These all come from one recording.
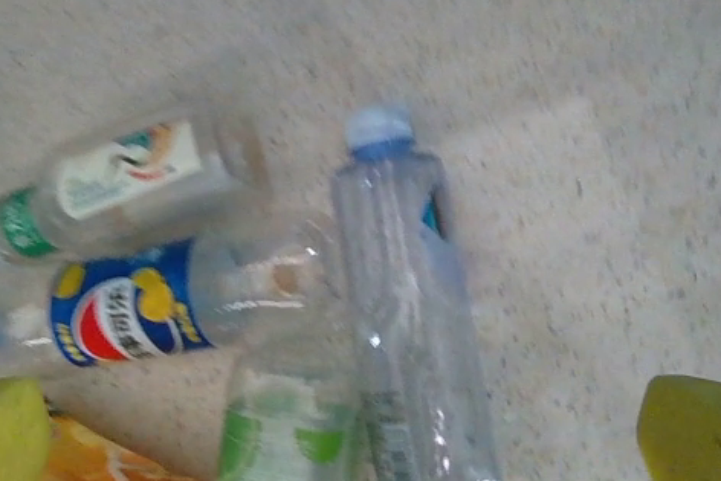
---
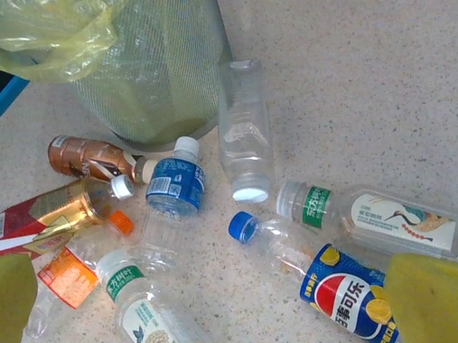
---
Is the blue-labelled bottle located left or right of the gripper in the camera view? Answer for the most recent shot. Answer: right
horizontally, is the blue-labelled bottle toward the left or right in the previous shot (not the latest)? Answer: left
